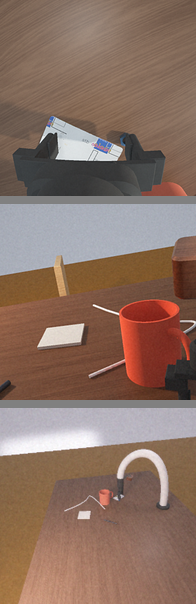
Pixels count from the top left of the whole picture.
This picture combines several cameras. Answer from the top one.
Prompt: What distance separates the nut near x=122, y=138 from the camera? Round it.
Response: 18 centimetres

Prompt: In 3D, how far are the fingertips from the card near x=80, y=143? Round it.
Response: 2 centimetres

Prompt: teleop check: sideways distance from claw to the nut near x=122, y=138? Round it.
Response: Right by 3 centimetres

